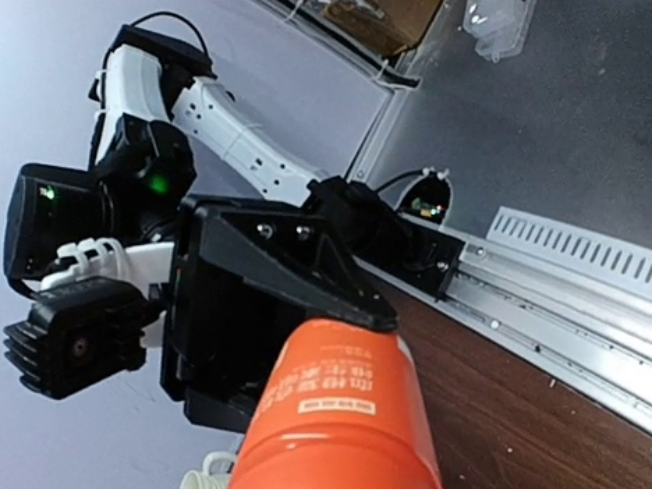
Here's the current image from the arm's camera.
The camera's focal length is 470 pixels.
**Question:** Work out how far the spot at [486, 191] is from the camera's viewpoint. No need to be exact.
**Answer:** 0.50 metres

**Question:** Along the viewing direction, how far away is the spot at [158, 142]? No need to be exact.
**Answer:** 0.30 metres

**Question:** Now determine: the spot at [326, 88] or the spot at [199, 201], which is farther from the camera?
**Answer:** the spot at [326, 88]

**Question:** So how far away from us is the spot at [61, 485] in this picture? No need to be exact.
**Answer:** 0.66 metres

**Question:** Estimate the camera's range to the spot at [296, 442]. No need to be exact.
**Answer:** 0.09 metres

